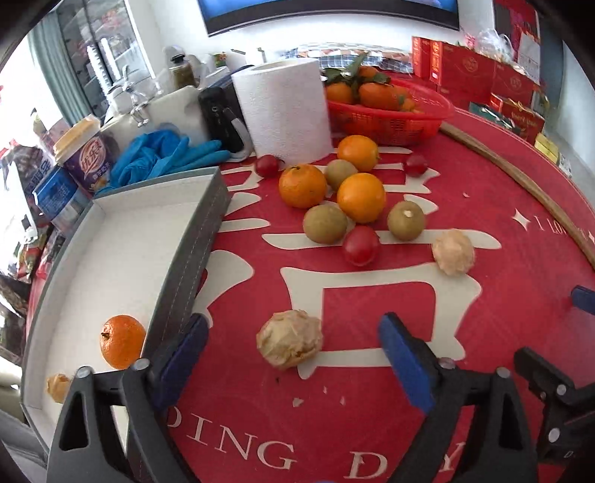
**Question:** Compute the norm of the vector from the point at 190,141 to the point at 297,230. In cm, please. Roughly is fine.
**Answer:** Roughly 16 cm

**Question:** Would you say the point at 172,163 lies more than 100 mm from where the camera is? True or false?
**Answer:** True

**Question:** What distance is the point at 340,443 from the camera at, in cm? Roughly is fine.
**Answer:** Roughly 7 cm

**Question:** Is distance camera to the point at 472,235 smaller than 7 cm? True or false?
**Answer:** False

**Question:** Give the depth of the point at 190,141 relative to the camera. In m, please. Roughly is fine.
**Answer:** Roughly 0.21 m

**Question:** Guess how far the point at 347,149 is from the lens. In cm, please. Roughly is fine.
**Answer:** Roughly 16 cm

